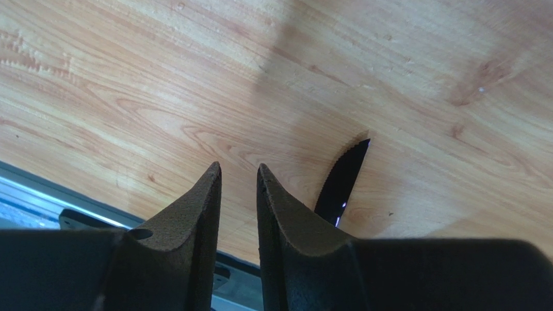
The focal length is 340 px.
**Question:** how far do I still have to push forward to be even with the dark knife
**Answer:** 0.029 metres from the fingertips.

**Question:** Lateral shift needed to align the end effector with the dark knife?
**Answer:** Just about 0.063 metres right.

